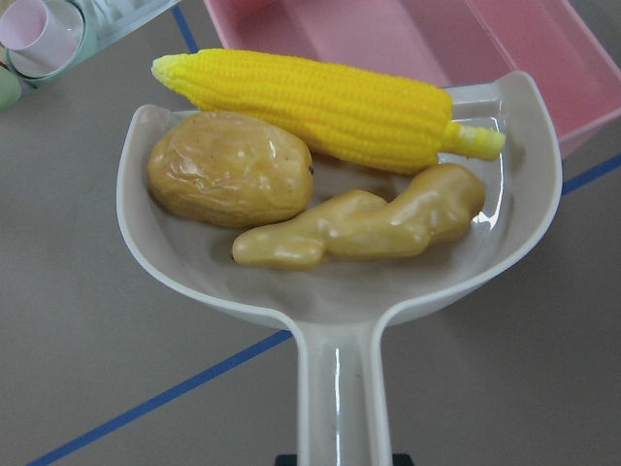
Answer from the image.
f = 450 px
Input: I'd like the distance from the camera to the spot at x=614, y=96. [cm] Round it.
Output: Roughly 31 cm.
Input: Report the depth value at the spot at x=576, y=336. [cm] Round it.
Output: The camera is 36 cm from the spot at x=576, y=336.
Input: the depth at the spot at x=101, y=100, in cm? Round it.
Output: It's 51 cm away.
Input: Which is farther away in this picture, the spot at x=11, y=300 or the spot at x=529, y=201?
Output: It would be the spot at x=11, y=300.
